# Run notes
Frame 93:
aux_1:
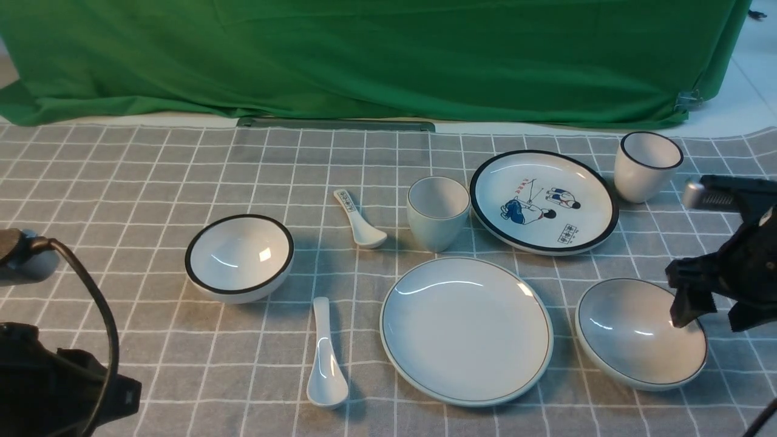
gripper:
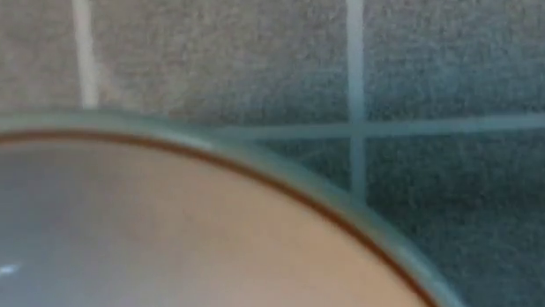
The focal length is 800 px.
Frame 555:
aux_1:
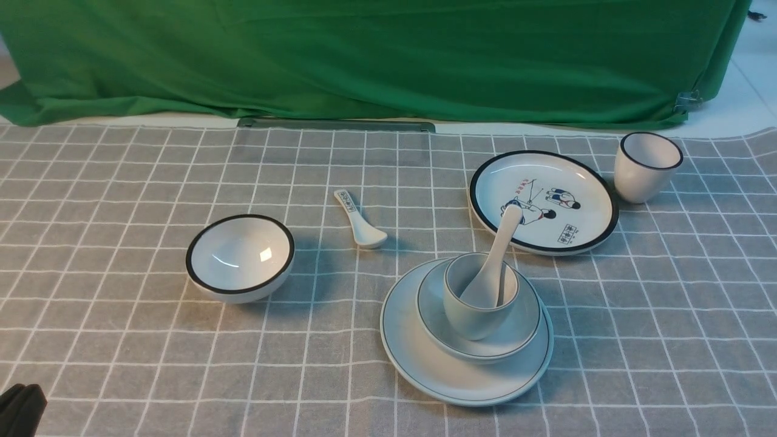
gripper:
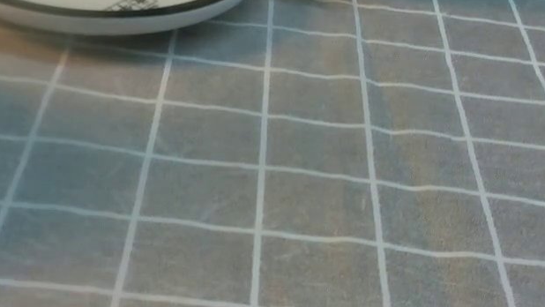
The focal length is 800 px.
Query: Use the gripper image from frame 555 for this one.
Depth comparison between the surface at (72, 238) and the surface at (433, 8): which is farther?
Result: the surface at (433, 8)
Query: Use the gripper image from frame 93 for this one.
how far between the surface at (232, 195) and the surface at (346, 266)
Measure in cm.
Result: 2.5 cm
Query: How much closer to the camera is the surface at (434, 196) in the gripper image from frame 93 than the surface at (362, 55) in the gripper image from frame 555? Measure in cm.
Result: 27.7 cm
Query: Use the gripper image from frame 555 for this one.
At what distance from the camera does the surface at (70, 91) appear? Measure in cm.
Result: 36.8 cm
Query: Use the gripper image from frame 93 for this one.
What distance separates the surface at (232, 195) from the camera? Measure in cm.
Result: 14.4 cm
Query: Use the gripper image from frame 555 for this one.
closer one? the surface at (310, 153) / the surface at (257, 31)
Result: the surface at (310, 153)
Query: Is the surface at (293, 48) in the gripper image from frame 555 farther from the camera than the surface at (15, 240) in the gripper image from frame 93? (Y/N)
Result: Y
